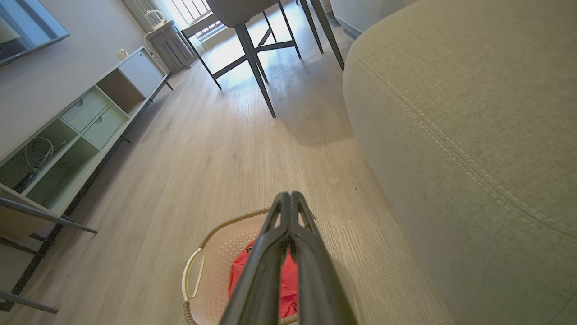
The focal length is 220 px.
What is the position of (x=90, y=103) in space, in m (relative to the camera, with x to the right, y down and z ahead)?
(-1.381, -0.395, 1.510)

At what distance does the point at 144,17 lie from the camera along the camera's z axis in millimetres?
2502

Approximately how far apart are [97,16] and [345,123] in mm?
2927

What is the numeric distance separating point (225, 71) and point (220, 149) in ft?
2.708

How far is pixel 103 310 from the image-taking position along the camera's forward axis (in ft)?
2.411

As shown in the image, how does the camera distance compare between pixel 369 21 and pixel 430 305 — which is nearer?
pixel 430 305

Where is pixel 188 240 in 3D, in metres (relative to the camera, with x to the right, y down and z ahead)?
(-0.350, 0.287, 0.777)

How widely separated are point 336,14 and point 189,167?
49.39 inches

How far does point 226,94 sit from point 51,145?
1.149 m

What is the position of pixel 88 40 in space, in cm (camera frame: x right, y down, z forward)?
(-189.9, -113.1, 202.2)

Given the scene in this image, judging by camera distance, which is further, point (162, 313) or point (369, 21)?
point (369, 21)

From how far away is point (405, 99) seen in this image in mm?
286

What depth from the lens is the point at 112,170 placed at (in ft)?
5.432

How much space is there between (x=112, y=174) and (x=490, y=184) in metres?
2.055

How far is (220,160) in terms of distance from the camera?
104.8 centimetres

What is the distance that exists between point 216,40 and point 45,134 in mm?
2004

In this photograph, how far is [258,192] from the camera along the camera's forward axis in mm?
782

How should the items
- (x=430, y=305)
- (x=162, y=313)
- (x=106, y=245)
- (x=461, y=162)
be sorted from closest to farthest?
(x=461, y=162)
(x=430, y=305)
(x=162, y=313)
(x=106, y=245)

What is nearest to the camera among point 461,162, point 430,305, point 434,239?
point 461,162

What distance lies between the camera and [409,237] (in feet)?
1.558

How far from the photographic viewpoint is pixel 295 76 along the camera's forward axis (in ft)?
4.229

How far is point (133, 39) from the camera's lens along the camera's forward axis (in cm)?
256.5

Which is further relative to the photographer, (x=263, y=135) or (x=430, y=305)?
(x=263, y=135)
